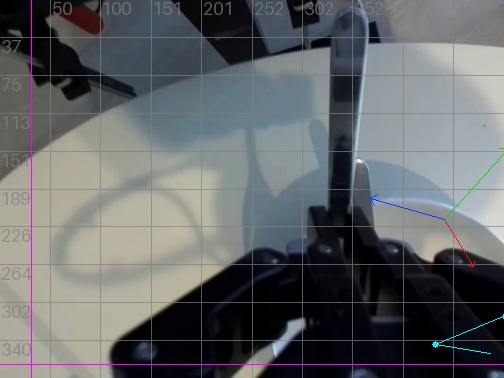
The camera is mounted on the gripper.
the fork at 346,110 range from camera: 0.154 metres
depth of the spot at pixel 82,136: 0.337 metres
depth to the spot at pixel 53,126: 1.178 metres
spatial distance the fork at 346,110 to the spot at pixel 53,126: 1.215 metres
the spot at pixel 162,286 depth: 0.338 metres
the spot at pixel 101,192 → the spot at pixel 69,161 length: 0.039 metres
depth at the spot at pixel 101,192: 0.339 metres
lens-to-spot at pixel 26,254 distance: 0.353 metres
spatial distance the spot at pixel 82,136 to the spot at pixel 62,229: 0.084 metres
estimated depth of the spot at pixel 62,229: 0.346 metres
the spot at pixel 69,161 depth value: 0.340 metres
